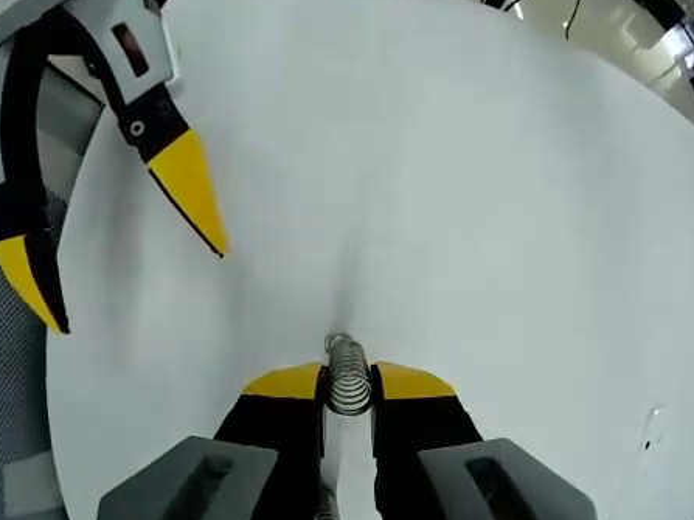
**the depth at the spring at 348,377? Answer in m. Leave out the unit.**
0.111

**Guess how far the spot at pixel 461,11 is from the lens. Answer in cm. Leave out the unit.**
25.8

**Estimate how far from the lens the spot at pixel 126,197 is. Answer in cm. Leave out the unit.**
19.4

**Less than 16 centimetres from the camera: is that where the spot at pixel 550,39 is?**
nope

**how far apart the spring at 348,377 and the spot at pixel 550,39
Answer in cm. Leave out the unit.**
41.6

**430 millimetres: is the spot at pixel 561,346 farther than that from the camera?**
nope

